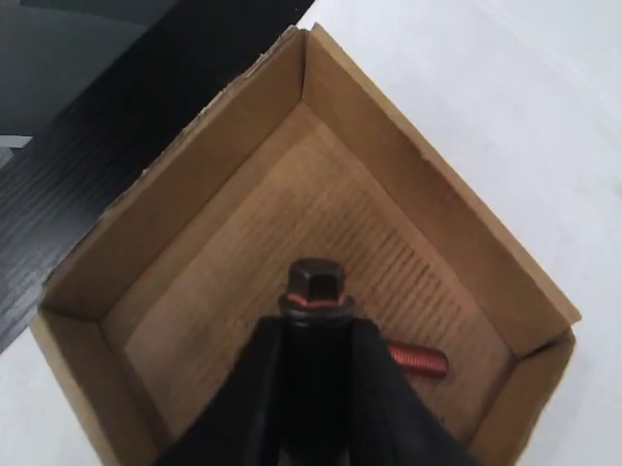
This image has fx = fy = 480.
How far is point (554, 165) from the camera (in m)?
0.236
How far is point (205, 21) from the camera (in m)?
0.264
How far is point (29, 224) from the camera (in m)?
0.229
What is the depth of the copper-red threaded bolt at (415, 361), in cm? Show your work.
Real span ≈ 1.2 cm
Opposite edges: (413, 374), (419, 345)
Span in pixels = √((419 - 413)² + (374 - 345)²) = 30 px
Distance from the camera = focal length × real span / span in pixels = 480 × 1.2 / 30 = 19.2 cm
